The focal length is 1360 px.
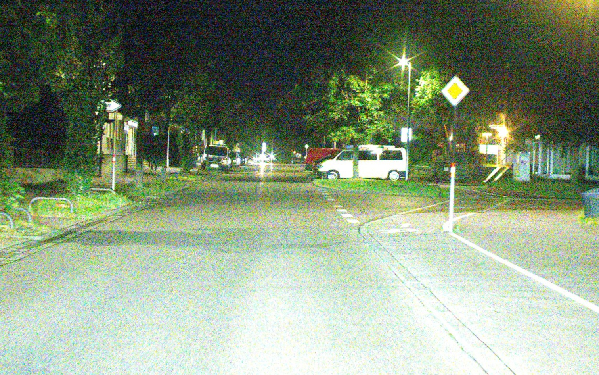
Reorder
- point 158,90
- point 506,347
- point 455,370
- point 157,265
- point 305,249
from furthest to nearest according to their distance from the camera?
point 158,90
point 305,249
point 157,265
point 506,347
point 455,370

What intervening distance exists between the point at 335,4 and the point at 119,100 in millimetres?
32842

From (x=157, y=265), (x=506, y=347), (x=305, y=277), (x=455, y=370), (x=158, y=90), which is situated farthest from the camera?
(x=158, y=90)

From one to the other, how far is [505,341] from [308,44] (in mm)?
59896

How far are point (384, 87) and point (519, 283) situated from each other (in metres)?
55.4

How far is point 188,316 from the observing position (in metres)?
12.8

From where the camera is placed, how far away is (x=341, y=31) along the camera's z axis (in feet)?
235

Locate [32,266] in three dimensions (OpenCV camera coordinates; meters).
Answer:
(-3.56, 1.05, 18.17)

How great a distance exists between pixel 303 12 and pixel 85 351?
62.5 metres

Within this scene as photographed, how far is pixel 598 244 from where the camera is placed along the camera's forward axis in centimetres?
2315

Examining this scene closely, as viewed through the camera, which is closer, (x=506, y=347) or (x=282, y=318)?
(x=506, y=347)

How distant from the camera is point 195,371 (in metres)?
9.63

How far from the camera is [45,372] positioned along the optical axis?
9.47 meters

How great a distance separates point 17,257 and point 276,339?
925cm

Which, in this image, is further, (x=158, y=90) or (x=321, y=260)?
(x=158, y=90)

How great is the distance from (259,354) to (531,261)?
9.65 m

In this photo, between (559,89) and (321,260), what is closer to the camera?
(321,260)

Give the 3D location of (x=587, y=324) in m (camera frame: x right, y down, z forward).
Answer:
(2.61, 1.23, 12.30)

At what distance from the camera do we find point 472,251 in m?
21.1

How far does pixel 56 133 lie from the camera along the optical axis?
50715 mm

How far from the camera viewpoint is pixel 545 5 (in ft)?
166

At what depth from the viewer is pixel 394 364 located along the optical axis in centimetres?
1004

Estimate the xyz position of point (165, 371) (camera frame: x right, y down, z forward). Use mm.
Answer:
(-942, 1281, 9538)
